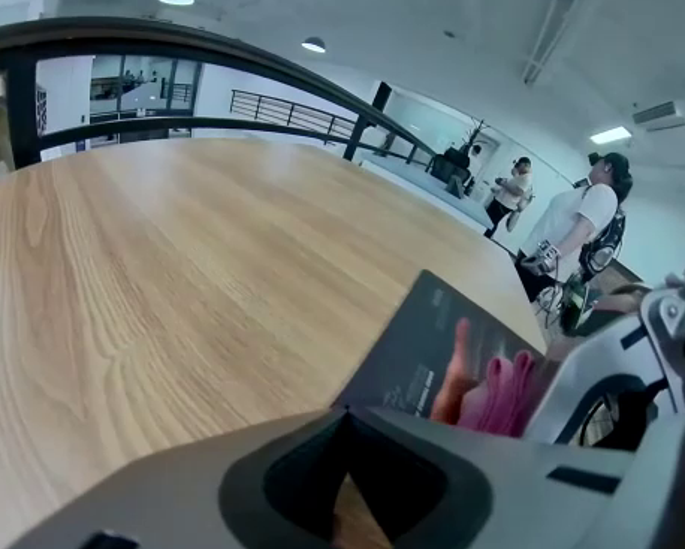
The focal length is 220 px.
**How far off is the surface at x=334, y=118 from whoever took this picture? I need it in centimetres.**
486.5

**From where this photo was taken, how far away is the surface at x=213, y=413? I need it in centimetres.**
8.4

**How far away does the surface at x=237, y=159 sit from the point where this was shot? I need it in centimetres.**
37.7

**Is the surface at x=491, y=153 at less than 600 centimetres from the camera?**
yes

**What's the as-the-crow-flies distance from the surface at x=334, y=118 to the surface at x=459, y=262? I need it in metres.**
5.854

